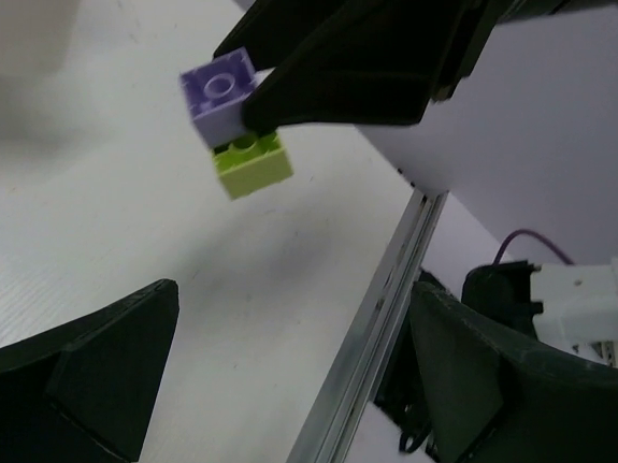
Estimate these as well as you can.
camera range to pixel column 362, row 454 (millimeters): 378
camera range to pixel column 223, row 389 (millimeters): 335
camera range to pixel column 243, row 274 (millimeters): 393
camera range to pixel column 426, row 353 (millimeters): 126
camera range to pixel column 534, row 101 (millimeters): 554
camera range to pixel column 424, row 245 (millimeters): 571
